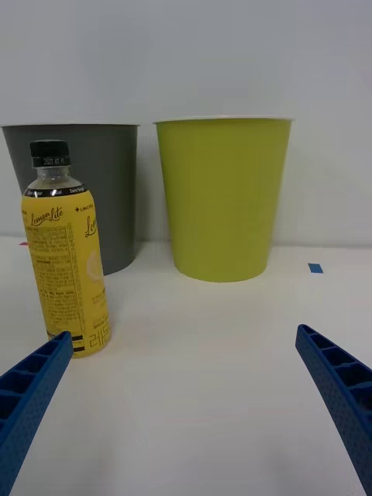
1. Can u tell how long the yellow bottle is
Maybe 20.3 cm.
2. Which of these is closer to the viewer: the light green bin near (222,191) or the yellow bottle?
The yellow bottle, it seems.
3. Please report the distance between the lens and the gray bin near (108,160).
Depth: 42.5 cm.
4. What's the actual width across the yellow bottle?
5.9 cm or so.
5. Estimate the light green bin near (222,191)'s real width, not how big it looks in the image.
Looks like 16.5 cm.
